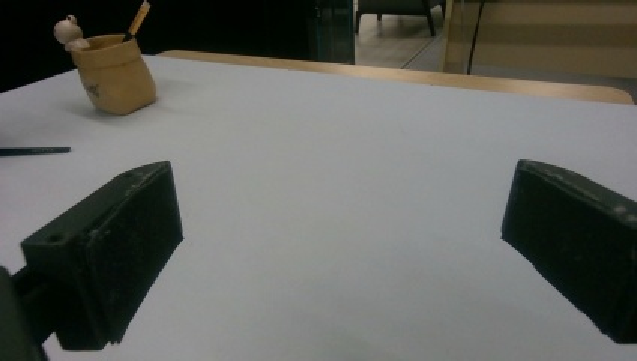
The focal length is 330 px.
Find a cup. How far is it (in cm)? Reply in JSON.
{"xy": [116, 78], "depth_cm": 37.1}
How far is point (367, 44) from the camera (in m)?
3.102
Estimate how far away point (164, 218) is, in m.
0.082
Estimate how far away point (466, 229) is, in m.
0.199
